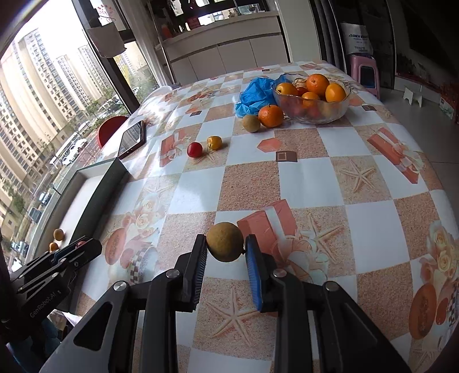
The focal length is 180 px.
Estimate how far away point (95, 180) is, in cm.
32.7
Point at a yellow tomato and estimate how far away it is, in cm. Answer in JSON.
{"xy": [214, 143], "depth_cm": 23.6}
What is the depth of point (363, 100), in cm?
21.7
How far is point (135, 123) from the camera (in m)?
0.448
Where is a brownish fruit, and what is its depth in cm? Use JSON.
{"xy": [251, 123], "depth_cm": 22.9}
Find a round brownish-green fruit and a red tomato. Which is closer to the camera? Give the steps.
Round brownish-green fruit: at (224, 241), depth: about 10.8 cm
Red tomato: at (194, 149), depth: about 23.7 cm
Compare the depths: 10.8 < 23.7
Answer: round brownish-green fruit
